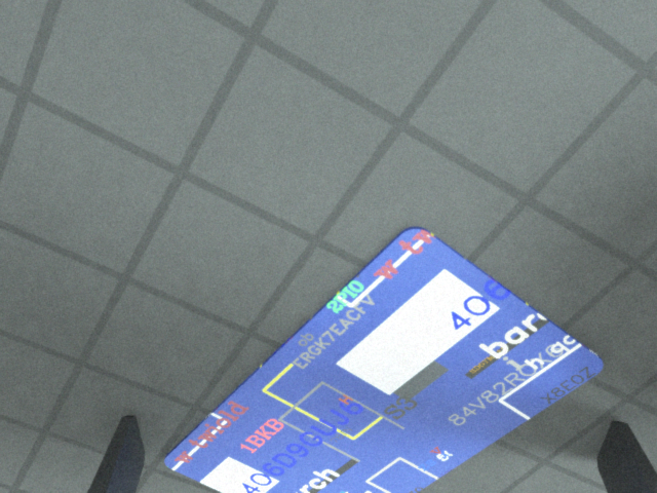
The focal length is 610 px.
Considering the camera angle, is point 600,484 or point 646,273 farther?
point 600,484

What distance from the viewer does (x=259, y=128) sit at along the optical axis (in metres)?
0.095

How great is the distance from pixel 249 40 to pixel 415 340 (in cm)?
6.4

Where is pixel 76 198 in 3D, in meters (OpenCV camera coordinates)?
(-0.042, -0.008, 0.102)

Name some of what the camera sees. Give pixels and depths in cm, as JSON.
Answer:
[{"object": "card", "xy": [388, 382], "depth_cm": 12.6}]

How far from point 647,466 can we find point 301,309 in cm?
7.6

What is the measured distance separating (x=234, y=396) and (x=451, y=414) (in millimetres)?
47

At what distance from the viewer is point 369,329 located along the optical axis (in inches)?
4.61

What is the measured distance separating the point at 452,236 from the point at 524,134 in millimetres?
21

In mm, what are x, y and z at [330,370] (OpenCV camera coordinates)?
(0, 25, 124)

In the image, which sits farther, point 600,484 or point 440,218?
point 600,484

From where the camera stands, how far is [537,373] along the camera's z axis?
124 mm

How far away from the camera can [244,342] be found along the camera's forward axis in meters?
0.121

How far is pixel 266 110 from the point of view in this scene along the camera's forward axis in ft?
0.305

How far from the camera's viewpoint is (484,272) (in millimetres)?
110

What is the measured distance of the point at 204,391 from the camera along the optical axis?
0.423ft

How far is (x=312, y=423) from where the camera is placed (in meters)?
0.133
